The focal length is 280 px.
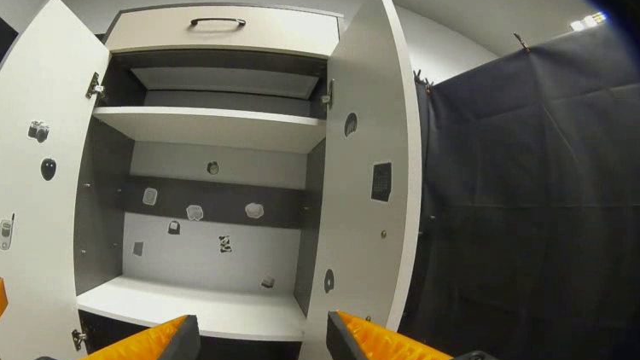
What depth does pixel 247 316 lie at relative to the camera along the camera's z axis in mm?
499

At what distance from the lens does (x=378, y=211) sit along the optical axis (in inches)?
10.88

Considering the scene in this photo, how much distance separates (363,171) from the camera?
32.5 centimetres

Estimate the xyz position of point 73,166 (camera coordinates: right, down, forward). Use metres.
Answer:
(-0.428, -0.035, 0.340)

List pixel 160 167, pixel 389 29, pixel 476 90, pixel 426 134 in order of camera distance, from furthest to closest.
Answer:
pixel 426 134
pixel 476 90
pixel 160 167
pixel 389 29

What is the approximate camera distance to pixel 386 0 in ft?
0.909

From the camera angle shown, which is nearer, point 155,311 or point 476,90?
point 155,311

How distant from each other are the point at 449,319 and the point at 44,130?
1.353m

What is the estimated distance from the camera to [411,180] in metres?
0.233

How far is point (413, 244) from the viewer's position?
227mm

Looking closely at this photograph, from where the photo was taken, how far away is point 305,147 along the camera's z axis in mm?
700

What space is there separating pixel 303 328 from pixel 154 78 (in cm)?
76.5

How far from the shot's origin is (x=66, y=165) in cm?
31.6

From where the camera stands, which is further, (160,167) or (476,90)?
(476,90)

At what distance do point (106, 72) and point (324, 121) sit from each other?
463mm

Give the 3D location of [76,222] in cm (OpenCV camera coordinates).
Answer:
(-45.9, 8.8, 36.5)

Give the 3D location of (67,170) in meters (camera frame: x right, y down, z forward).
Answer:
(-0.425, -0.028, 0.323)

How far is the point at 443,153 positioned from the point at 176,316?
4.046ft

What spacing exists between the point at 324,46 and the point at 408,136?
397mm

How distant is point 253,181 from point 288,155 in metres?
0.133

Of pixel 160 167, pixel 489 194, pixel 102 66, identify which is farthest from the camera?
pixel 489 194

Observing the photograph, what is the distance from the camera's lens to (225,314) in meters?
0.489

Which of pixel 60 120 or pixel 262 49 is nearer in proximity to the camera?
pixel 60 120
